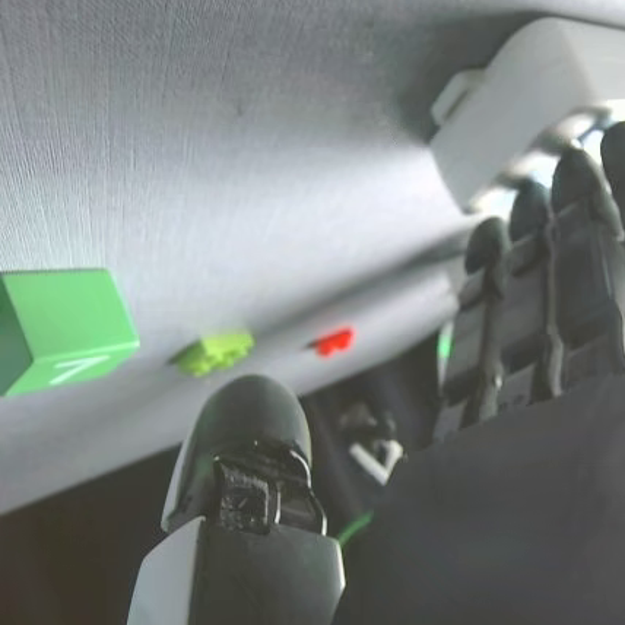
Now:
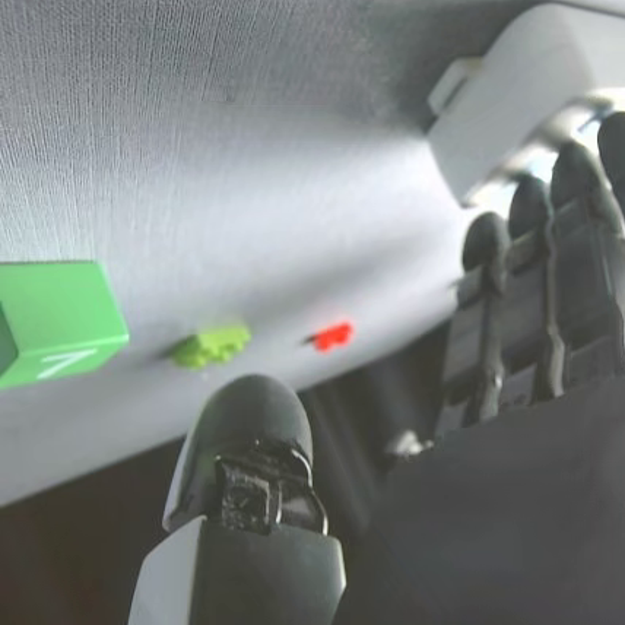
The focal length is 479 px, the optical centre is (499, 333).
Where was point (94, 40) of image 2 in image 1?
[112, 56]
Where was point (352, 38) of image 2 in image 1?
[359, 52]
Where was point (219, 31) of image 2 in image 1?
[232, 47]
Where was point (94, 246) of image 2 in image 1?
[105, 254]
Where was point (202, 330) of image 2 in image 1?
[206, 336]
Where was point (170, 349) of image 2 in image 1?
[175, 356]
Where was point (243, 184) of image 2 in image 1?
[250, 193]
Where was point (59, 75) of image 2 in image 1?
[78, 90]
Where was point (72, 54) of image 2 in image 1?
[91, 70]
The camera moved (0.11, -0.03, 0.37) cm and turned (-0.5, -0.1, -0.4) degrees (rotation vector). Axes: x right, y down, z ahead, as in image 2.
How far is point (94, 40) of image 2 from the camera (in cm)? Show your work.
Match in image 1: (112, 56)
Lens distortion: too large to triangulate
Depth ≈ 9.1 cm
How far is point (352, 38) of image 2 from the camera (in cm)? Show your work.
Match in image 1: (359, 52)
Lens distortion: small
Corrected for the turn = (359, 52) rotated by (0.5, 0.1, 0.4) degrees = (361, 46)
Parallax in x = 361 − 352 = 9 px, too small to triangulate
Depth ≈ 12.4 cm
